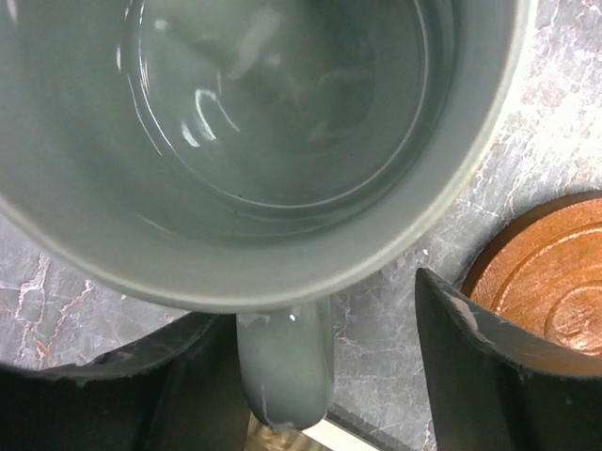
1. which is nearer, the spot at pixel x=342, y=376 or the spot at pixel x=0, y=141
Tell me briefly.
Should be the spot at pixel x=0, y=141.
2. What's the z-distance of the spot at pixel x=151, y=317 from the camera? Tell me briefly.
Estimated at 7.3 in.
3. Which one is more in the foreground, the spot at pixel x=134, y=190 or the spot at pixel x=240, y=39? Answer in a sentence.
The spot at pixel x=134, y=190 sits closer.
4. Depth check: which is nearer the camera, the spot at pixel x=585, y=27 or the spot at pixel x=519, y=320? Tell me briefly.
Looks like the spot at pixel x=585, y=27.
5. What distance is there between the spot at pixel x=0, y=141 and the spot at pixel x=342, y=376? Answer in a sentence.
The distance is about 6.0 in.
6. What's the straight distance from the spot at pixel x=519, y=320 over to the spot at pixel x=585, y=27? Tell me briefly.
Looks like 4.4 in.
7. Estimate the true distance between the spot at pixel x=240, y=39 and the spot at pixel x=134, y=190. Tell me briefly.
About 2.6 in.
